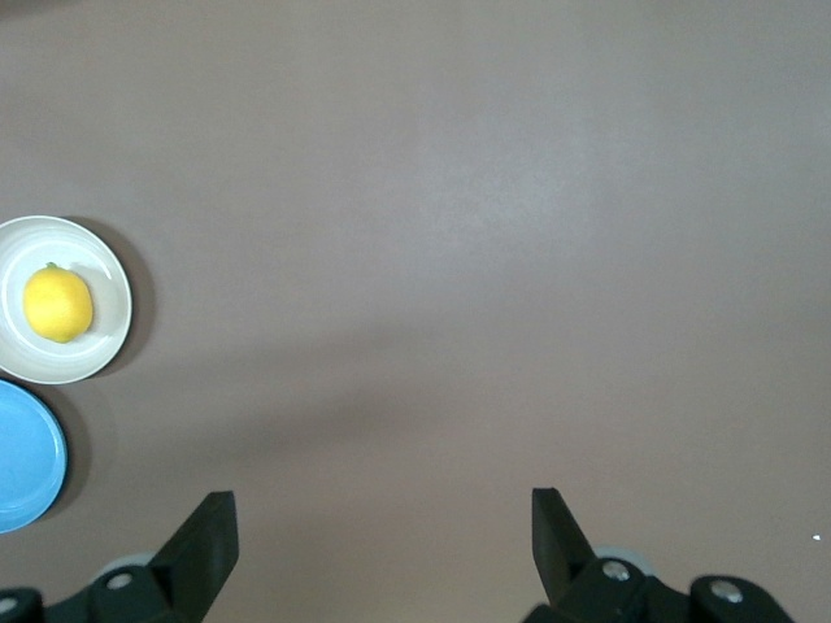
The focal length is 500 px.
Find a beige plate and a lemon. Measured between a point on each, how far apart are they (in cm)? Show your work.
Beige plate: pixel (112, 340), depth ~ 60.2 cm
Lemon: pixel (59, 303), depth ~ 55.2 cm
Gap across the image ~ 5.3 cm
Depth gap = 60.2 - 55.2 = 5.0 cm
Total distance = sqrt(gap across the image**2 + depth gap**2) = sqrt(5.3**2 + 5.0**2) = 7.3 cm
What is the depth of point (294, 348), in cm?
61.5
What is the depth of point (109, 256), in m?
0.59
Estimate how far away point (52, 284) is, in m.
0.55
